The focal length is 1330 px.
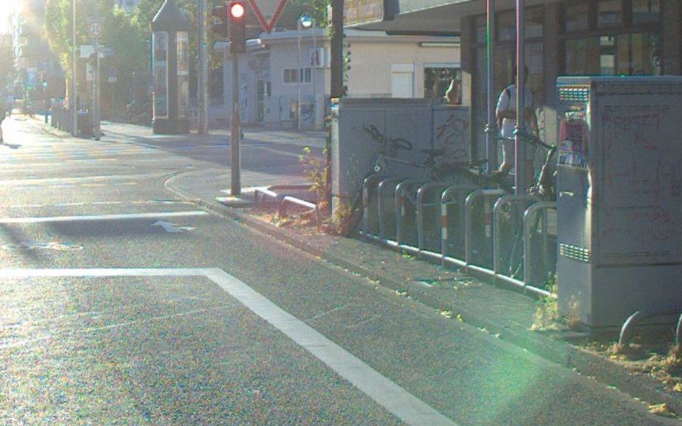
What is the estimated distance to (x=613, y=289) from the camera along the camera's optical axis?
9159 mm

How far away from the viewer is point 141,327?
9.23 meters

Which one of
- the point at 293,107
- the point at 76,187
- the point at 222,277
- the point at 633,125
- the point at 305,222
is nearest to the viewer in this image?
the point at 633,125

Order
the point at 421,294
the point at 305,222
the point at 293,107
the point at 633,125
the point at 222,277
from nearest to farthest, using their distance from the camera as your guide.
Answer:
the point at 633,125 → the point at 421,294 → the point at 222,277 → the point at 305,222 → the point at 293,107

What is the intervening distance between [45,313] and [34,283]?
177 cm

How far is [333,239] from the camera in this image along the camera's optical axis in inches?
576

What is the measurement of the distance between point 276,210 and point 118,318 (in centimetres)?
919

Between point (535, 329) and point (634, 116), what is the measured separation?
4.96ft

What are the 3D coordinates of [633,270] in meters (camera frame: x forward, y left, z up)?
(9.18, -1.93, -0.35)

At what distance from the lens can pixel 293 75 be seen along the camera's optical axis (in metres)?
58.4

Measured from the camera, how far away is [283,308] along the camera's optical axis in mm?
10222

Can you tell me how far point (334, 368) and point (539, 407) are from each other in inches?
50.5

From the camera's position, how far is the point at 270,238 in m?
15.6

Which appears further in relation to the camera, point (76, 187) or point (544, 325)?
point (76, 187)

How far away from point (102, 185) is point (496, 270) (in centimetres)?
1418

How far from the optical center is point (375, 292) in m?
11.3

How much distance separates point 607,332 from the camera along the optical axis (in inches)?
357

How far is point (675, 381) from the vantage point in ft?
24.8

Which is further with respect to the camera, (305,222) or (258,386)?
(305,222)

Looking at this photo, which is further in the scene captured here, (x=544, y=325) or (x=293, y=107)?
(x=293, y=107)

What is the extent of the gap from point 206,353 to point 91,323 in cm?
139

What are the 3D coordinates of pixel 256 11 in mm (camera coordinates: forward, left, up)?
(21949, 1387, 3208)

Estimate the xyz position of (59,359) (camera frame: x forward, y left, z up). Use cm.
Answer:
(789, 168, -84)
